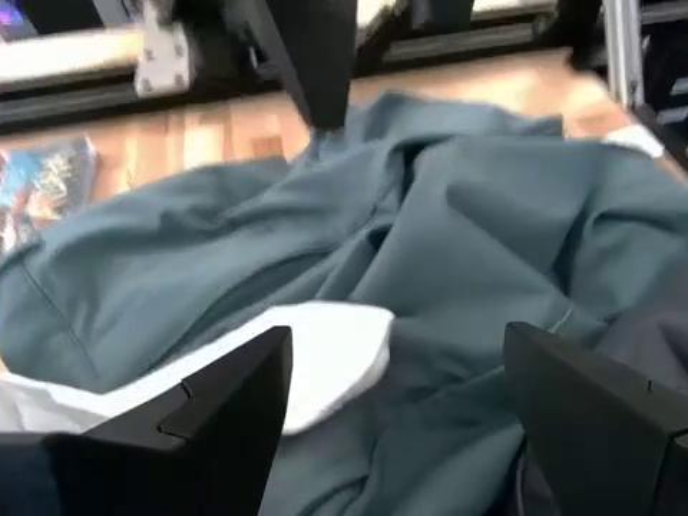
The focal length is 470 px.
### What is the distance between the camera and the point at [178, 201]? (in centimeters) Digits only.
27.6

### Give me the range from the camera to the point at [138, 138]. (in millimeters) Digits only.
436

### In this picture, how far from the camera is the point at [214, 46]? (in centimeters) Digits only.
44.7

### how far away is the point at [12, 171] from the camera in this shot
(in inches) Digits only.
16.0

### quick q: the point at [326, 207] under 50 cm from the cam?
Yes

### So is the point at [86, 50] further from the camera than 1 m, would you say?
No

